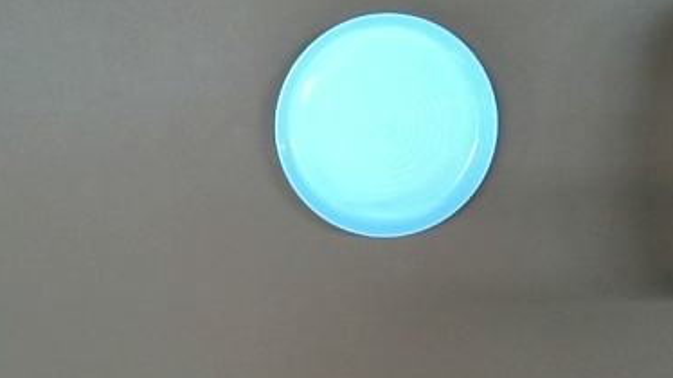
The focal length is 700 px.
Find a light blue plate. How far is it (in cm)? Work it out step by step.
Location: (385, 112)
Edge pixels: (276, 126), (497, 126)
Apparent size = 497 − 276 = 221 px
True size ≈ 18.6 cm
Distance = focal length × true size ÷ apparent size = 700 × 18.6 ÷ 221 = 58.9 cm
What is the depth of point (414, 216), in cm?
60.2
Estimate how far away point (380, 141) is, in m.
0.597
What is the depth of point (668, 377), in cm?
62.8
